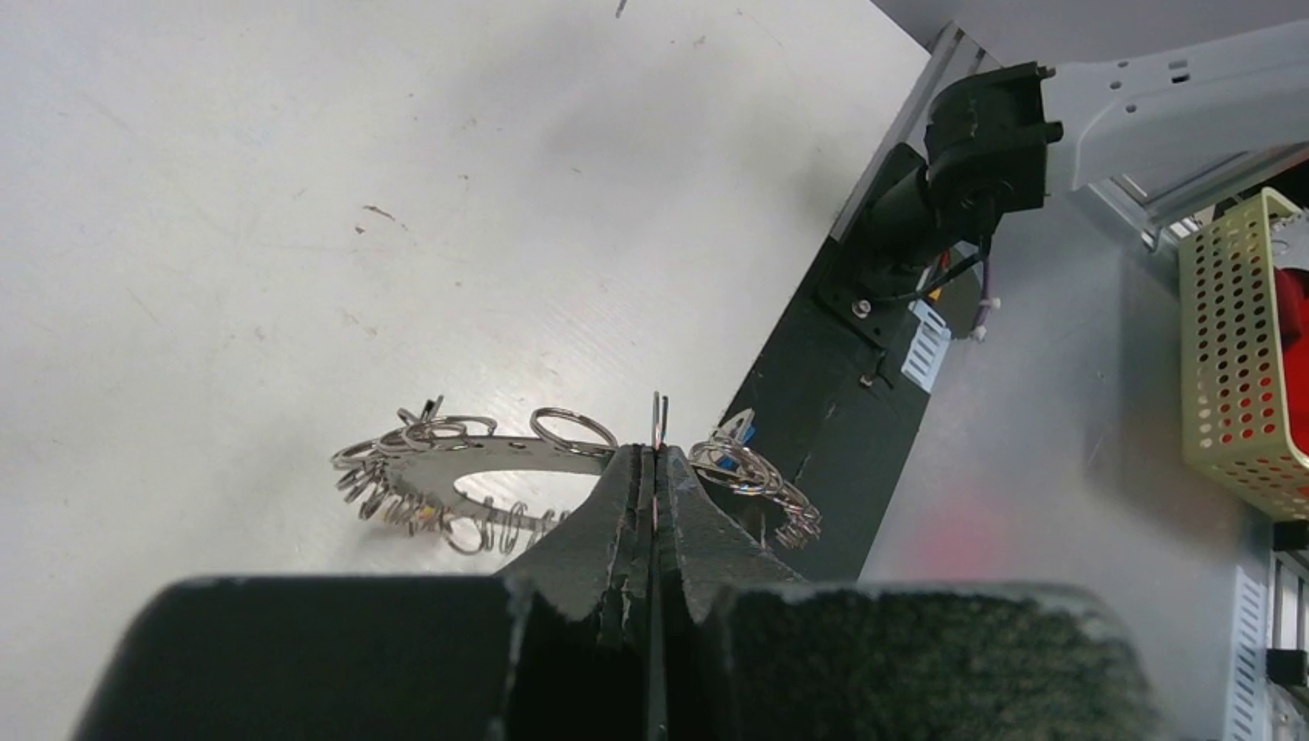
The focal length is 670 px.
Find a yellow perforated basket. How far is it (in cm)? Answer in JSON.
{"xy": [1243, 451], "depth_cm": 53.7}
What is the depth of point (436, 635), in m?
0.032
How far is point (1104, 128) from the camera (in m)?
0.371
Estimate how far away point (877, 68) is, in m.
0.591
